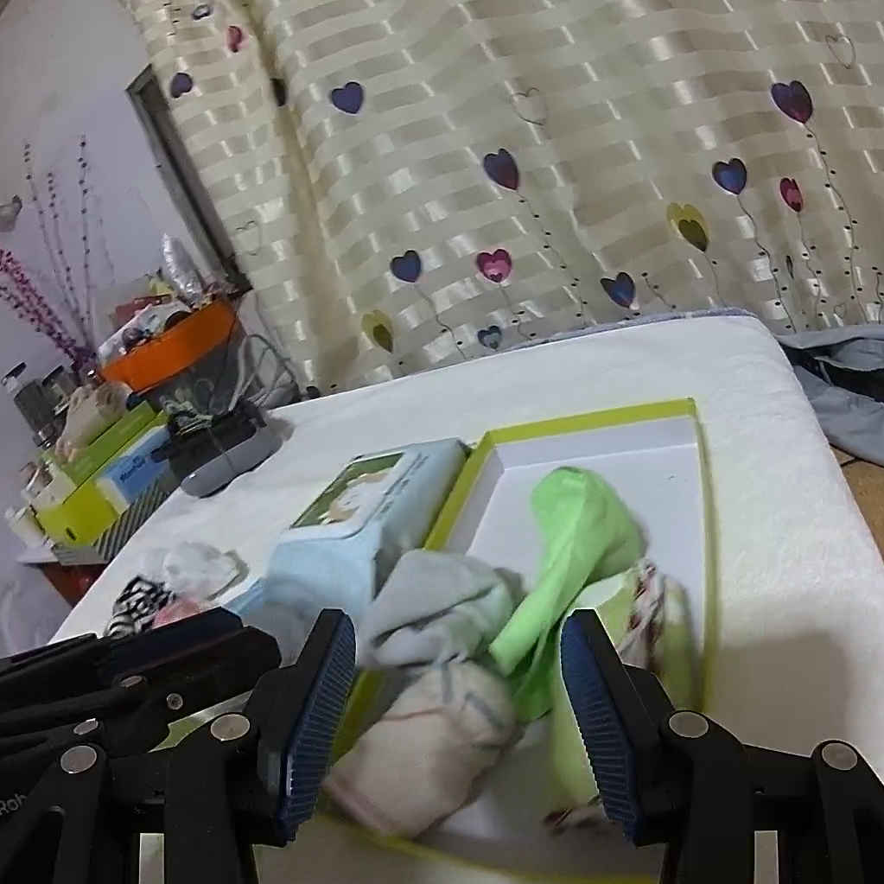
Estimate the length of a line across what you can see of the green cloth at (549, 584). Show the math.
Real size ≈ 9.4 cm
Opposite edges: (499, 669), (609, 486)
Apparent size = √((609 − 499)² + (669 − 486)²) = 214 px
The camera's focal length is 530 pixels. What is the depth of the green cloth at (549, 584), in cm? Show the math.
Depth = focal length × real size / apparent size = 530 × 9.4 / 214 = 23.3 cm
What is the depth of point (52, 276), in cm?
92.6
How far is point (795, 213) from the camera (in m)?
0.531
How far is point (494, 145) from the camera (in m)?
0.609
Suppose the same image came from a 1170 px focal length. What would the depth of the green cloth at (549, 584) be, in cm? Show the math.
Depth = focal length × real size / apparent size = 1170 × 9.4 / 214 = 51.4 cm
